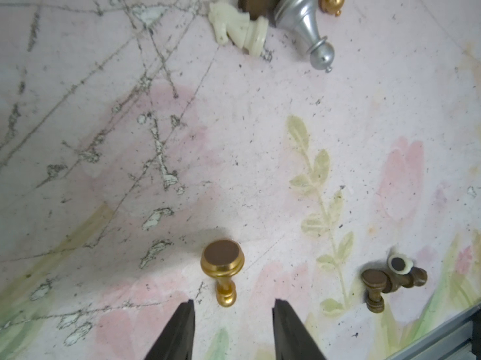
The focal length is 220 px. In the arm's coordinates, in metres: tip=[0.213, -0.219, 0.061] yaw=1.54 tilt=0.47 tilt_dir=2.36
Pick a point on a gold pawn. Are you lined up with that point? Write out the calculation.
Gold pawn: pixel (223, 268)
Where the gripper would land: (218, 283)
Offset right in the picture ≈ 0.003 m
Offset up in the picture ≈ 0.008 m
Picture right, in the arm's axes = (cos(yaw), sin(yaw)) = (cos(1.54), sin(1.54)) = (0.031, 1.000)
Picture up, in the arm's axes = (-sin(yaw), cos(yaw)) = (-1.000, 0.031)
Move = offset right × picture right + offset up × picture up = 0.003 × (0.031, 1.000) + 0.008 × (-1.000, 0.031) = (-0.008, 0.003) m
Target = tip + move = (0.213, -0.219) + (-0.008, 0.003) = (0.205, -0.216) m
Distance to move = √((-0.008)² + 0.003²) = 0.009 m
Lined up (within 0.02 m)? 0.009 < 0.02, so yes
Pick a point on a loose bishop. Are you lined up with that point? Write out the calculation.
Loose bishop: pixel (308, 30)
Where the gripper would land: (218, 283)
Offset right in the picture ≈ 0.051 m
Offset up in the picture ≈ 0.127 m
Picture right, in the arm's axes = (cos(yaw), sin(yaw)) = (cos(1.54), sin(1.54)) = (0.031, 1.000)
Picture up, in the arm's axes = (-sin(yaw), cos(yaw)) = (-1.000, 0.031)
Move = offset right × picture right + offset up × picture up = 0.051 × (0.031, 1.000) + 0.127 × (-1.000, 0.031) = (-0.125, 0.055) m
Target = tip + move = (0.213, -0.219) + (-0.125, 0.055) = (0.088, -0.164) m
Distance to move = √((-0.125)² + 0.055²) = 0.137 m
Lined up (within 0.02 m)? 0.137 ≥ 0.02, so no
